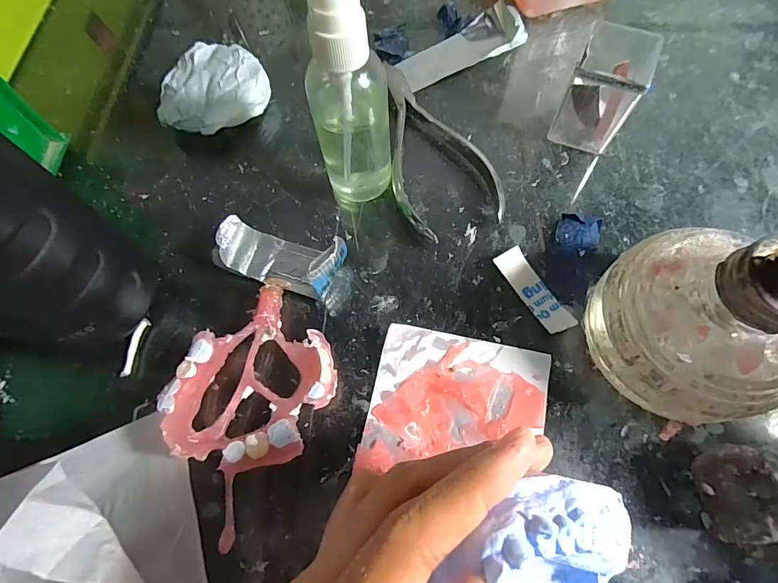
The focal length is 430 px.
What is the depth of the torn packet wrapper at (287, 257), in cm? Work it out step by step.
Endpoints: (216, 231), (337, 271)
Physical size ~ 6.3 cm
Apparent size = sqrt((337 - 216)**2 + (271 - 231)**2) = 127 px
Depth = focal length * physical size / apparent size = 430 * 6.3 / 127 = 21.3 cm
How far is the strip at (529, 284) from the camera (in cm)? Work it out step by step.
Endpoints: (503, 252), (564, 330)
Physical size ~ 4.9 cm
Apparent size = sqrt((564 - 503)**2 + (330 - 252)**2) = 99 px
Depth = focal length * physical size / apparent size = 430 * 4.9 / 99 = 21.3 cm
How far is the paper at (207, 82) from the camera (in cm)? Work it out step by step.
Endpoints: (160, 88), (271, 88)
Physical size ~ 6.6 cm
Apparent size = 271 - 160 = 111 px
Depth = focal length * physical size / apparent size = 430 * 6.6 / 111 = 25.6 cm
